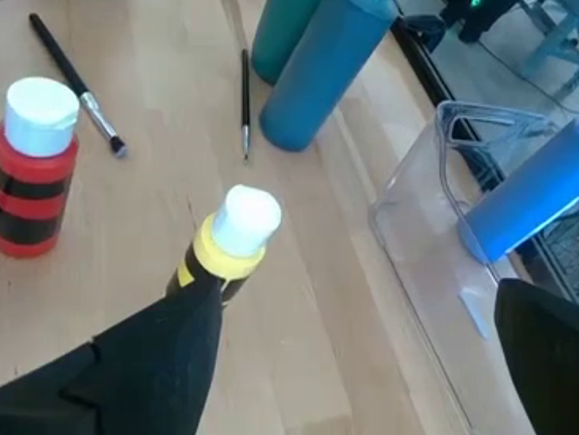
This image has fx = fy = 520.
Depth of the yellow-banded bottle at (227, 248) from the viewer? Don't use digits. Two hundred thirty-seven millimetres
which one closer to camera, the point at (527, 348) or the point at (500, 42)? The point at (527, 348)
Tell me: the point at (379, 242) or the point at (425, 367), which is nearer the camera? The point at (425, 367)
Is distance camera to the point at (29, 259) smaller than 600 millimetres? Yep
depth of the point at (391, 277)
Don't use digits. Three hundred eighty-eight millimetres
Can you tell how far the point at (89, 37) is from the camera? Don't use digits. Three hundred ninety-nine millimetres
